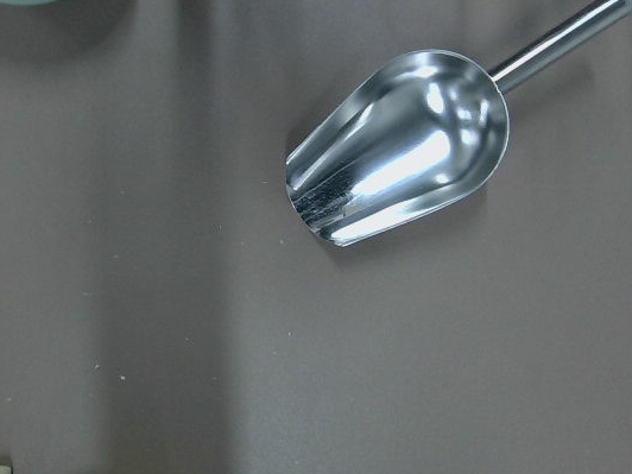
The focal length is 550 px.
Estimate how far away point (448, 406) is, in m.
0.38
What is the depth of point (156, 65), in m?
0.39
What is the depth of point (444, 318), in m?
0.38
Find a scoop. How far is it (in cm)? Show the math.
Location: (403, 146)
Endpoints: (425, 50), (500, 158)
Size in pixels = √((500 - 425)² + (158 - 50)²) = 131 px
Physical size ≈ 8.4 cm
Distance = focal length × physical size / size in pixels = 550 × 8.4 / 131 = 35.3 cm
